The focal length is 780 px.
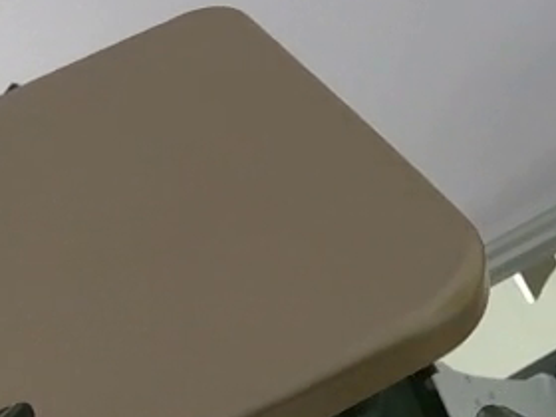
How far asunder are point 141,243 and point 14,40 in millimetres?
394

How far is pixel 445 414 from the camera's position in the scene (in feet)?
1.340

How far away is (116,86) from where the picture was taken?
255mm

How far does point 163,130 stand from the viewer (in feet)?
0.759

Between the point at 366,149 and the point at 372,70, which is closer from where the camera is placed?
the point at 366,149

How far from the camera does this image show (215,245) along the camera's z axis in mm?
191

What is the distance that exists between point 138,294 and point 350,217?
5.4 centimetres

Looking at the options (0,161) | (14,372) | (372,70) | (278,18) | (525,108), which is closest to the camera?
(14,372)

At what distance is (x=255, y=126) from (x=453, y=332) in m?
0.087

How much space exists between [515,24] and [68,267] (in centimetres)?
52.2

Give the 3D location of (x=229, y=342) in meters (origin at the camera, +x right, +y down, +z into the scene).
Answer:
(-0.011, 0.029, 0.168)

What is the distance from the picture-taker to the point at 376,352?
161 millimetres

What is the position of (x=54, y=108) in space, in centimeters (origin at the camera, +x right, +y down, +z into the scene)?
(-7.1, -3.1, 25.2)

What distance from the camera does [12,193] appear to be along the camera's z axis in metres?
0.223

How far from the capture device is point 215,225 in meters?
0.196

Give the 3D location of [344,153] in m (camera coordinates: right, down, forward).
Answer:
(0.017, -0.014, 0.208)

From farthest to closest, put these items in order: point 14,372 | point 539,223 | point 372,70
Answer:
point 539,223 → point 372,70 → point 14,372

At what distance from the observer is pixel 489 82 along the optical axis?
661mm

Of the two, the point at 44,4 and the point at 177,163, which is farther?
the point at 44,4

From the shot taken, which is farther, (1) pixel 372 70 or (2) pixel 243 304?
(1) pixel 372 70

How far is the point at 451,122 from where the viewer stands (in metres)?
0.678

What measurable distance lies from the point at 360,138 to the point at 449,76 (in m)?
0.460

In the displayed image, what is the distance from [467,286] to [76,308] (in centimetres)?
9.1
